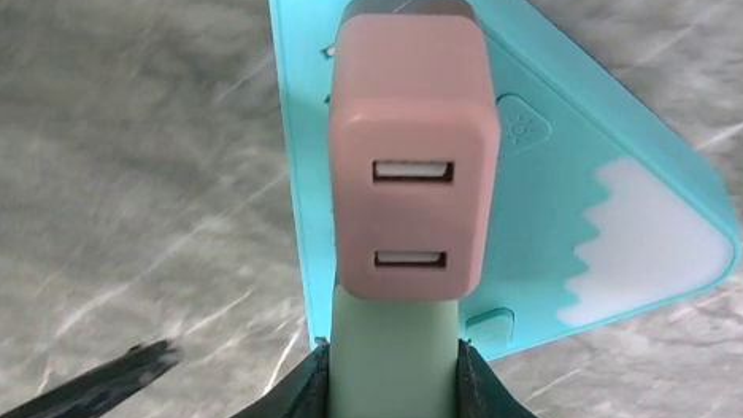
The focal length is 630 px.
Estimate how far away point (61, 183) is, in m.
0.182
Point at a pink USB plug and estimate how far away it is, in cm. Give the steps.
Position in the image: (413, 132)
Opposite edges: (329, 147), (497, 147)
Size in pixels = 497 - 329 = 168 px
Real size ≈ 2.6 cm
Distance = focal length × real size / size in pixels = 630 × 2.6 / 168 = 9.8 cm
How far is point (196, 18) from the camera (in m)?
0.154
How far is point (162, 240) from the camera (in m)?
0.200
